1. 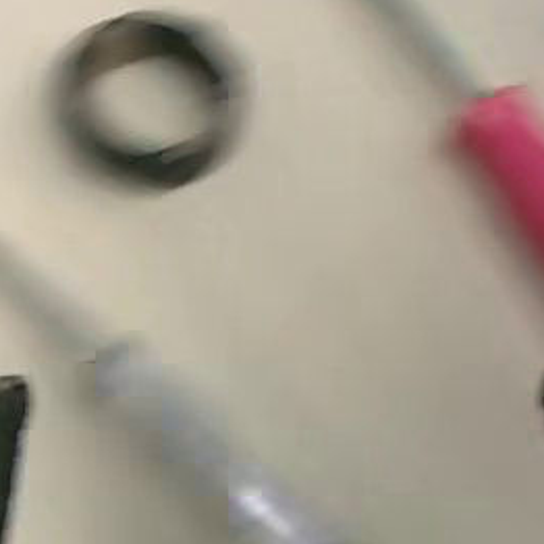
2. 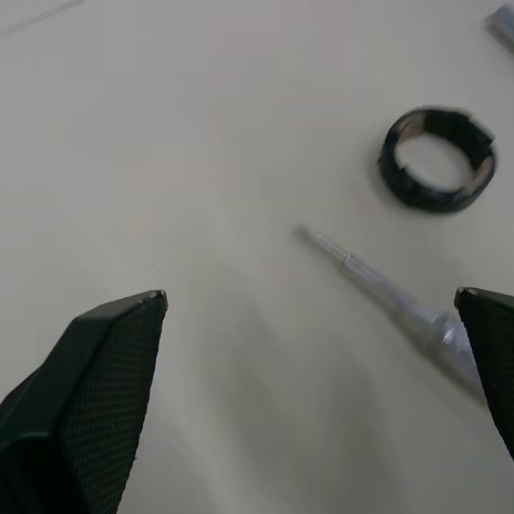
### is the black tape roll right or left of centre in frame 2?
Right.

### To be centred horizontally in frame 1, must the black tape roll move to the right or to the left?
Right.

